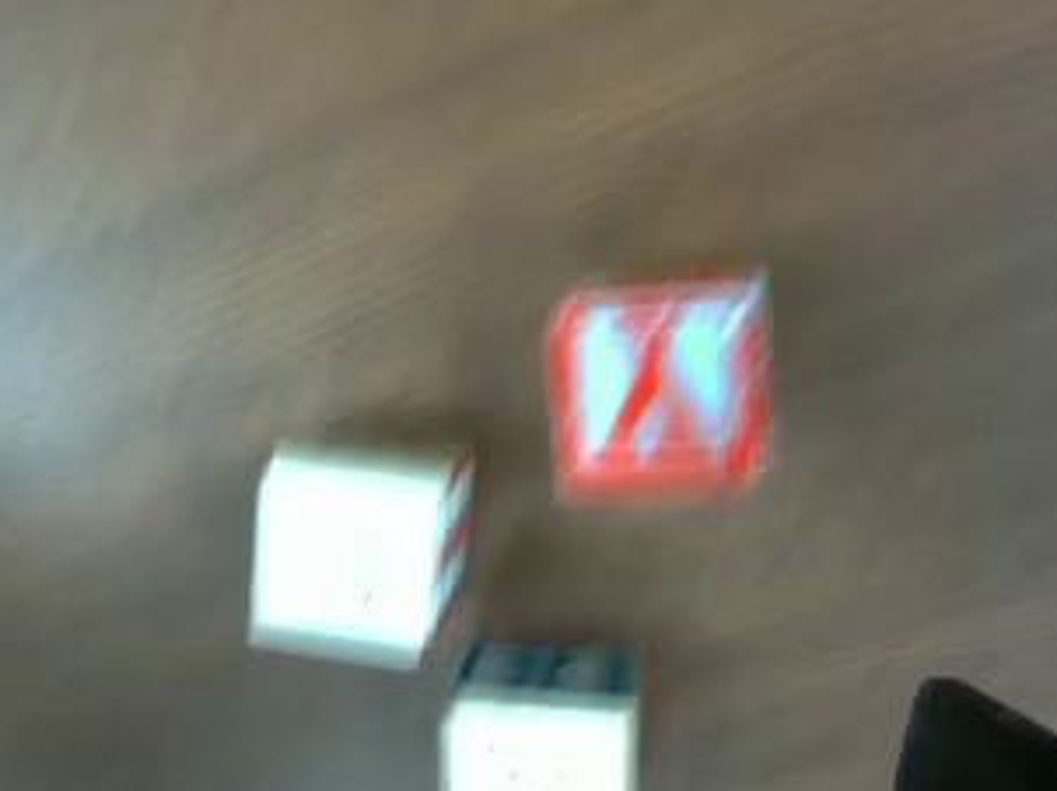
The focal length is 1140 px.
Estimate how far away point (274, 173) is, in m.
0.22
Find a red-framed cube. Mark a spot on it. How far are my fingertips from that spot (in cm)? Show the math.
Where the fingertips would meet: pixel (368, 732), depth: about 9.5 cm
Red-framed cube: pixel (656, 358), depth: about 17.3 cm
Forward = object depth - fingertip depth = 17.3 - 9.5 = 7.8 cm
Right of the fingertips: about 4.4 cm
Down from the fingertips: about -2.8 cm
Distance = sqrt(forward^2 + right^2 + down^2) = sqrt(7.8^2 + 4.4^2 + (-2.8)^2) = 9.4 cm
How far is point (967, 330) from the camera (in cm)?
19.0
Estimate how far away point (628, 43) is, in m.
0.20
